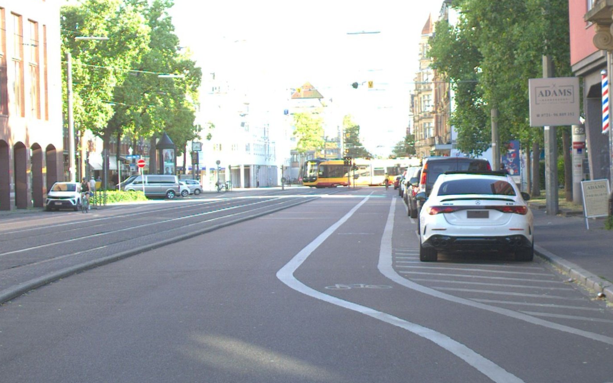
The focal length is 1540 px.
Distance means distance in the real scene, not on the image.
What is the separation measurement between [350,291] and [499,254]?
5802 mm

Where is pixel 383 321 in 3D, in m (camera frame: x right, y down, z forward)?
(0.82, 1.37, 16.26)

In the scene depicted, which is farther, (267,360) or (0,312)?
(0,312)

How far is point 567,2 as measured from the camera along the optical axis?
157ft

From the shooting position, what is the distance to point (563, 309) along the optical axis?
17771 mm

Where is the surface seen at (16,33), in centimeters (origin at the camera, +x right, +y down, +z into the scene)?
(-1486, -806, 7919)

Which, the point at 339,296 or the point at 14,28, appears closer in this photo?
the point at 339,296

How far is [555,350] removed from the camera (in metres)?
13.9

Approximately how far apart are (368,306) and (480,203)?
23.2 feet

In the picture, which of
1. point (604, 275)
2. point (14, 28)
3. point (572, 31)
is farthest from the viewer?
point (14, 28)

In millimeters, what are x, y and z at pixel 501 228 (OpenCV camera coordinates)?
(3137, 600, 24711)

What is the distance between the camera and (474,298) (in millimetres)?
19109

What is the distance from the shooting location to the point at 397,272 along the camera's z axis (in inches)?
935

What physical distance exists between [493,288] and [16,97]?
61.5m

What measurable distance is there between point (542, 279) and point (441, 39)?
51518mm

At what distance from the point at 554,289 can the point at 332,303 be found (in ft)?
11.9

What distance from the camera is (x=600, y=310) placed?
58.2 ft

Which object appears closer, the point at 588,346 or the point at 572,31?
the point at 588,346

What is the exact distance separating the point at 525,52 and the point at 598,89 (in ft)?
33.6

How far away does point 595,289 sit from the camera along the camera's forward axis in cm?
2048

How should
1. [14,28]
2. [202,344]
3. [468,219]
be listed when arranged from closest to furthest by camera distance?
1. [202,344]
2. [468,219]
3. [14,28]

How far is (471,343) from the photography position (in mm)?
14174

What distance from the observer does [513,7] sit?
50.7 metres
